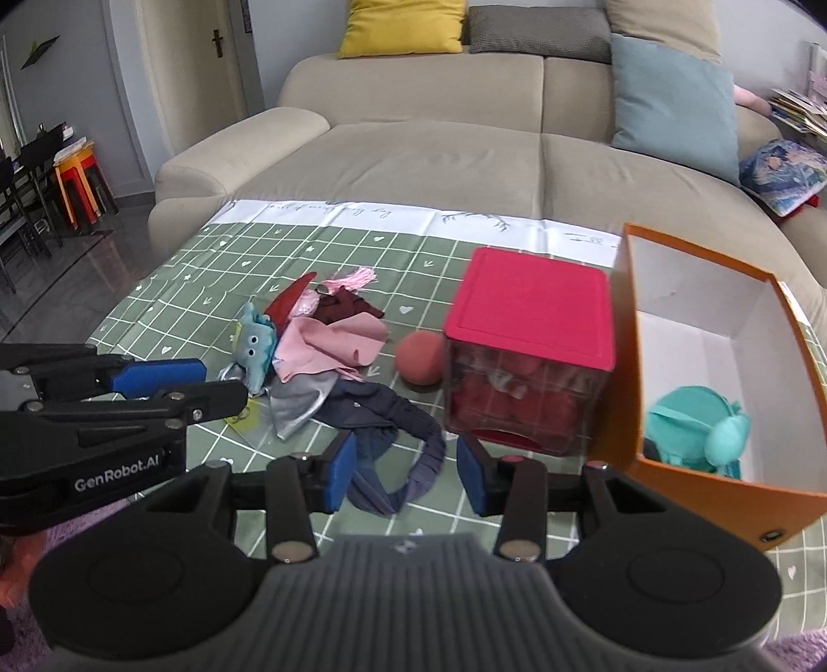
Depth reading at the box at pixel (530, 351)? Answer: 23.4 centimetres
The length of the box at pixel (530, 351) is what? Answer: 15.5 centimetres
